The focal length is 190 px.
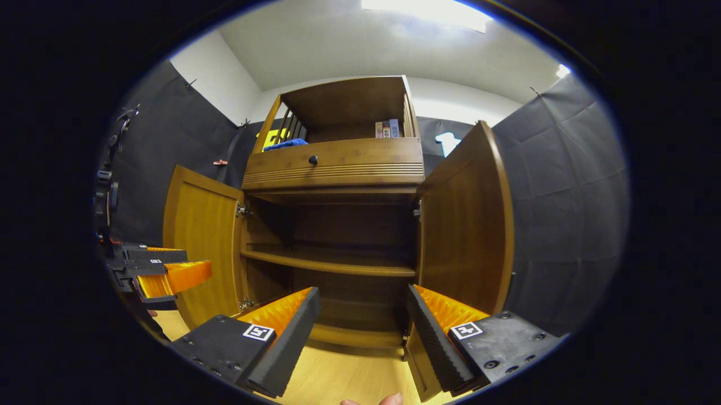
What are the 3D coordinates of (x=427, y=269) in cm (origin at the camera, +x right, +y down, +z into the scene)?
(13.1, 14.3, 32.4)

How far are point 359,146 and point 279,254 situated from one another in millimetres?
441

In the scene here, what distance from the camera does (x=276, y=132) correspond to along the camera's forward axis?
1075mm

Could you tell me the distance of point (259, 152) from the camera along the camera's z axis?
50.6cm

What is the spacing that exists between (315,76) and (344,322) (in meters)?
2.659

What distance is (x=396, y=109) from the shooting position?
78.5 cm

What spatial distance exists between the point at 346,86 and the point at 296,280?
1028 millimetres

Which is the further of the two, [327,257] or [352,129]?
[352,129]

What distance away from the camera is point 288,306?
103 millimetres

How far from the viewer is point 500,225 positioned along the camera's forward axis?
122 millimetres

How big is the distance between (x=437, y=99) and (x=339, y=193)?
1861mm

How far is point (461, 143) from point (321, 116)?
904mm

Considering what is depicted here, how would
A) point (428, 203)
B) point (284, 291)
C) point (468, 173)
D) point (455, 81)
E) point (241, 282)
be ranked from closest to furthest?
point (468, 173) < point (428, 203) < point (241, 282) < point (284, 291) < point (455, 81)

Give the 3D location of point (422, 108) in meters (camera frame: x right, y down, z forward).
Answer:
(0.565, -1.032, 1.388)

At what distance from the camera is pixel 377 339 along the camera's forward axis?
414mm

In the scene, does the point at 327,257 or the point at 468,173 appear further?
the point at 327,257

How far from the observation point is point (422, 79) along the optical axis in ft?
5.406

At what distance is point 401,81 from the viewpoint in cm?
58.6

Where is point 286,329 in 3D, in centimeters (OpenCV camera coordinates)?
(-4.3, 7.9, 7.3)

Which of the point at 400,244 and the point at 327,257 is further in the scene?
the point at 400,244

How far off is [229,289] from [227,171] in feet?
3.354

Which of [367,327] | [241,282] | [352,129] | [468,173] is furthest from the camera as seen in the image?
[352,129]

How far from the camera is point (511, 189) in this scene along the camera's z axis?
31.98 inches
